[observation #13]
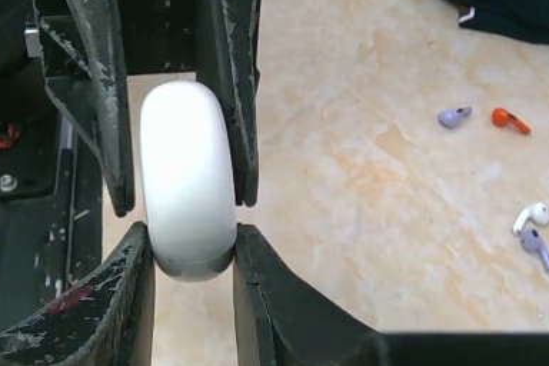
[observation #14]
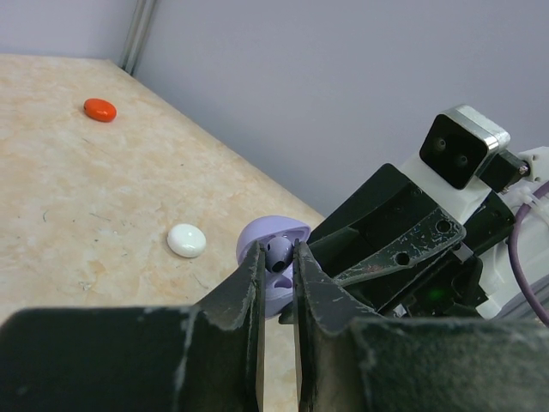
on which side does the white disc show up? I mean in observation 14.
left
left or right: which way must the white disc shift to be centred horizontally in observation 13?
right
